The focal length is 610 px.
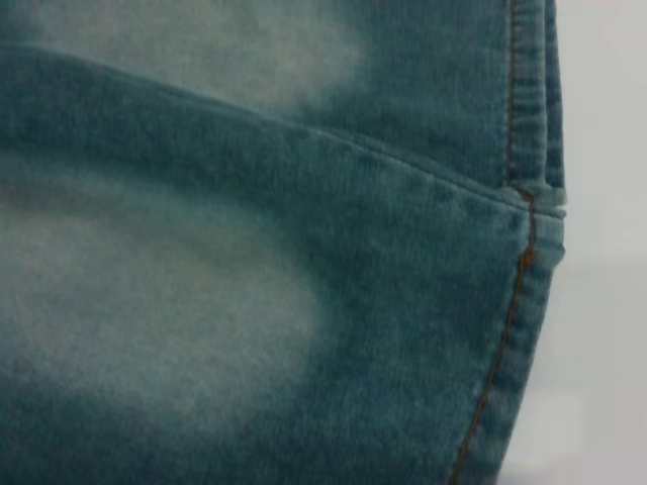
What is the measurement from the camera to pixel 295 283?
0.233m

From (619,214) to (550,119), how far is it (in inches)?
1.99

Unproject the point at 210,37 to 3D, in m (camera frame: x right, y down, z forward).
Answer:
(-0.055, -0.095, 0.285)

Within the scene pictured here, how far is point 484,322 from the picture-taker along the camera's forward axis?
23.0 centimetres

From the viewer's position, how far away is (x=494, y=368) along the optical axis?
0.224 meters

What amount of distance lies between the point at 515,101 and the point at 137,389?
0.195 metres

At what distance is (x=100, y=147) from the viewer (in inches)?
9.16

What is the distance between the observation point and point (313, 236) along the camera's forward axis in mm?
237

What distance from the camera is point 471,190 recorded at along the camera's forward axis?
0.226 metres

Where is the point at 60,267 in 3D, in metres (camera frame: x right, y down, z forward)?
(-0.100, 0.009, 0.229)

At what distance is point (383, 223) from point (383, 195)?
1.2 centimetres

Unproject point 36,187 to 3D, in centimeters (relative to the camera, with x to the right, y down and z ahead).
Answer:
(-11.3, -2.2, 23.9)

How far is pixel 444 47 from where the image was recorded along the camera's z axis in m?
0.286

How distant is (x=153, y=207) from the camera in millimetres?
239

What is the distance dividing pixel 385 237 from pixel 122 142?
0.345ft

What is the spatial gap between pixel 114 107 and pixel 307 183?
78 mm

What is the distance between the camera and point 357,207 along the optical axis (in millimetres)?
229

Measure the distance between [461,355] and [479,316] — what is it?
1.7 centimetres
